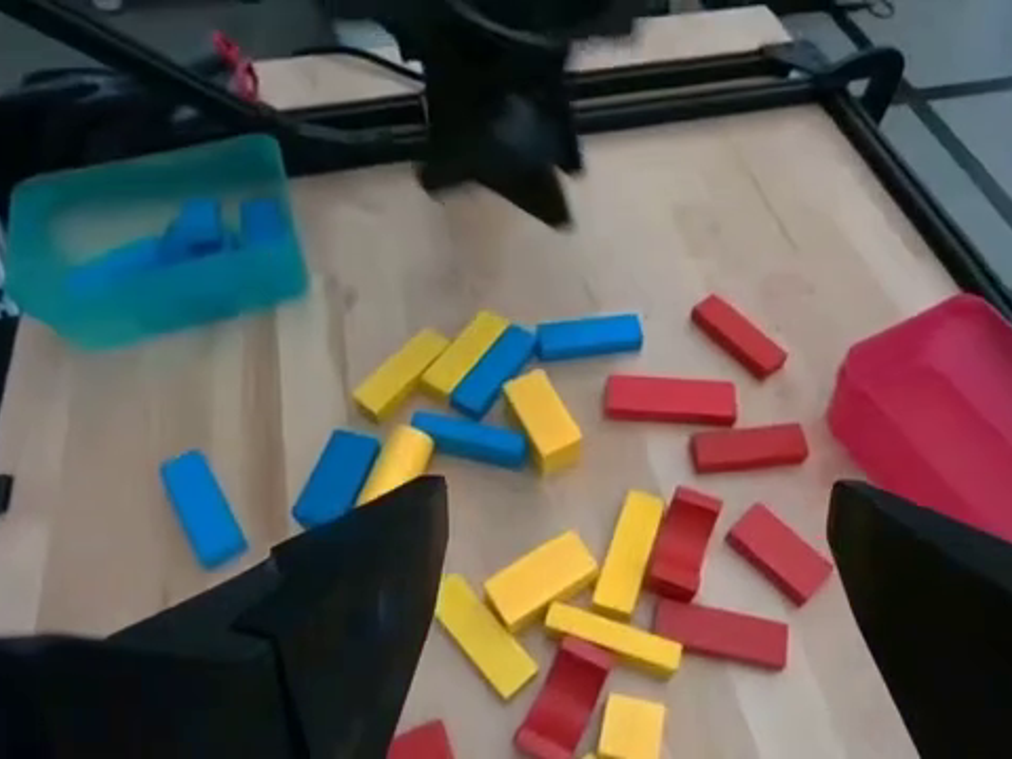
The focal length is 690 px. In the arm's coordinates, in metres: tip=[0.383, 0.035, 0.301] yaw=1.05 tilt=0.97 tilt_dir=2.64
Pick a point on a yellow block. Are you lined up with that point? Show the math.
Yellow block: pixel (545, 578)
Spot straight below the gripper: (614, 752)
Gap right in the picture ≈ -0.037 m
Gap up in the picture ≈ 0.085 m
Picture right, in the arm's axes = (cos(yaw), sin(yaw)) = (cos(1.05), sin(1.05)) = (0.498, 0.867)
Picture up, in the arm's axes = (-sin(yaw), cos(yaw)) = (-0.867, 0.498)
Move = gap right × picture right + gap up × picture up = -0.037 × (0.498, 0.867) + 0.085 × (-0.867, 0.498) = (-0.092, 0.010) m
Goal = tip + move = (0.383, 0.035) + (-0.092, 0.010) = (0.291, 0.045) m
Distance to move = √((-0.092)² + 0.010²) = 0.093 m
Lined up (within 0.02 m)? 0.093 ≥ 0.02, so no
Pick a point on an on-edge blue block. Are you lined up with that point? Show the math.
On-edge blue block: pixel (507, 357)
Spot straight below the gripper: (614, 752)
Gap right in the picture ≈ -0.071 m
Gap up in the picture ≈ 0.250 m
Picture right, in the arm's axes = (cos(yaw), sin(yaw)) = (cos(1.05), sin(1.05)) = (0.498, 0.867)
Picture up, in the arm's axes = (-sin(yaw), cos(yaw)) = (-0.867, 0.498)
Move = gap right × picture right + gap up × picture up = -0.071 × (0.498, 0.867) + 0.250 × (-0.867, 0.498) = (-0.252, 0.063) m
Goal = tip + move = (0.383, 0.035) + (-0.252, 0.063) = (0.131, 0.098) m
Distance to move = √((-0.252)² + 0.063²) = 0.260 m
Lined up (within 0.02 m)? 0.260 ≥ 0.02, so no
